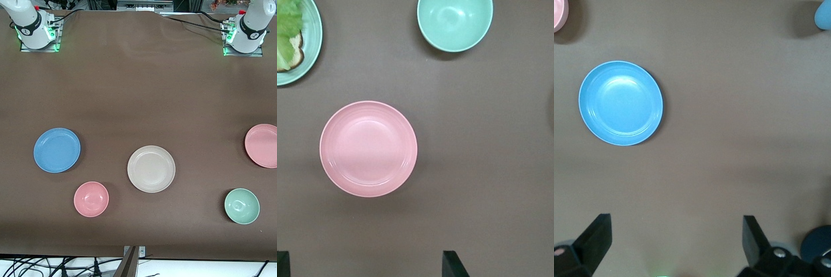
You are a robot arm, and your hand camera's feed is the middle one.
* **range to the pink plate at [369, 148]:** 55.0 centimeters
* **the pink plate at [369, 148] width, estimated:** 19.9 centimeters
